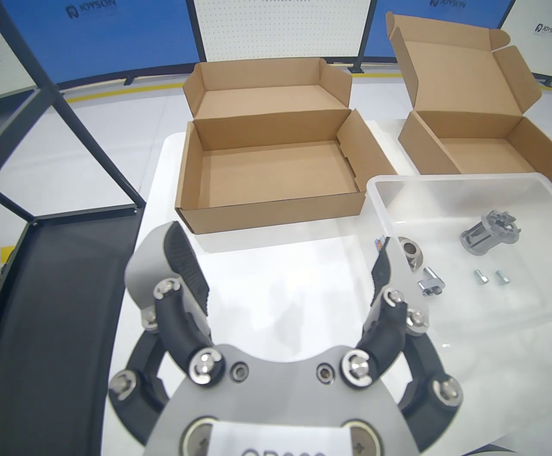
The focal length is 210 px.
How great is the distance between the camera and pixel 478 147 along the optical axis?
44.4 centimetres

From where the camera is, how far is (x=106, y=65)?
144.7 centimetres

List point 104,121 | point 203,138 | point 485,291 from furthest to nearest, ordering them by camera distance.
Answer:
point 104,121, point 203,138, point 485,291

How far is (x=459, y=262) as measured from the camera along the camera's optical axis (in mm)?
301

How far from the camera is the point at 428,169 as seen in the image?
372 mm

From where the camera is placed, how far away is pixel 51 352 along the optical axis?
0.34 m

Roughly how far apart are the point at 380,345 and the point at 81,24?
226.4cm

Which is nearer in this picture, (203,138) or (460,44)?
(203,138)

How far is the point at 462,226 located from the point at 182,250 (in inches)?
17.30

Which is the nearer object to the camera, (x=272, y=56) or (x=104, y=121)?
(x=104, y=121)

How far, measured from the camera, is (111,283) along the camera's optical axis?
0.40m

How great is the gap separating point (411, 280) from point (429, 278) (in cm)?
25.6

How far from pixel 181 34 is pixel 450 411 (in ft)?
7.01

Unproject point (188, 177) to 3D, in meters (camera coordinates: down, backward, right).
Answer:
(-0.079, -0.314, -0.127)

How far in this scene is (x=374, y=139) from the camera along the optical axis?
0.34 meters

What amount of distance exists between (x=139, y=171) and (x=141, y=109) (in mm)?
653

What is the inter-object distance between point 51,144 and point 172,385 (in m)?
1.77

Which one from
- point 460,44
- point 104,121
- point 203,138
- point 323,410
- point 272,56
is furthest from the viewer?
point 272,56

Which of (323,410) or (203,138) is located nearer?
(323,410)

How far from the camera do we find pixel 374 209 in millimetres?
242

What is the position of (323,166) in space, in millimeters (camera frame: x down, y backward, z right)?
(-124, -407, 104)

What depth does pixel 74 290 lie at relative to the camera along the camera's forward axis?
395 mm

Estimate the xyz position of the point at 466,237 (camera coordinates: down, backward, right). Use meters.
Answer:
(0.013, -0.315, 0.314)
